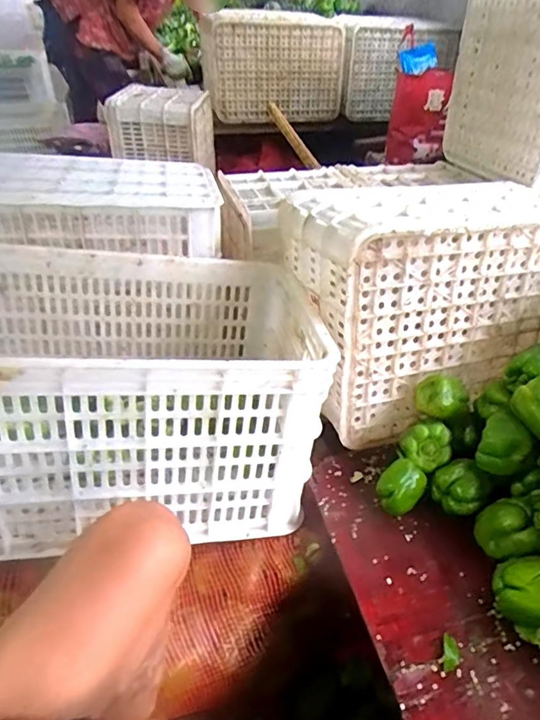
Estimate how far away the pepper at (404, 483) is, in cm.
65.9
